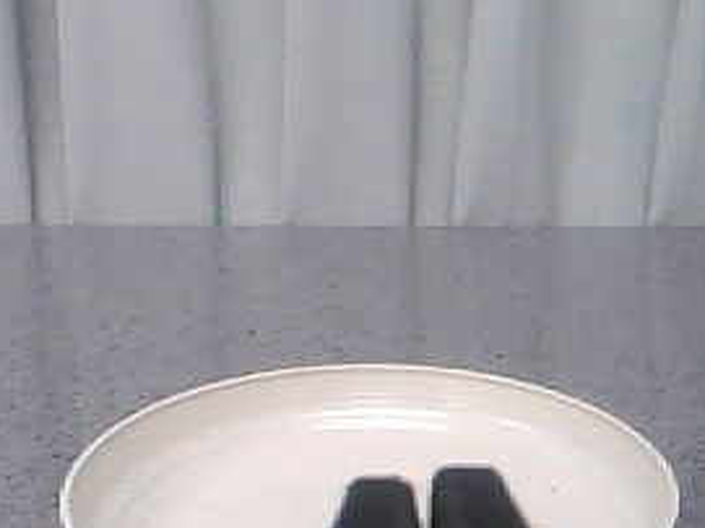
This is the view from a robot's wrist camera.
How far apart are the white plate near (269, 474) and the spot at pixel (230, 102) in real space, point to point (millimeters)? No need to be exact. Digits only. 429
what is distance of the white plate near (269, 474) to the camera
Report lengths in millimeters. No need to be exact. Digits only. 465
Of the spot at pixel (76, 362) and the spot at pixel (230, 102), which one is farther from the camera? spot at pixel (230, 102)
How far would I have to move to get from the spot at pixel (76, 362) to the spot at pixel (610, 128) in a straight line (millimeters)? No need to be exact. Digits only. 407
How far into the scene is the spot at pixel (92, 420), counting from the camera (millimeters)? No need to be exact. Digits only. 540
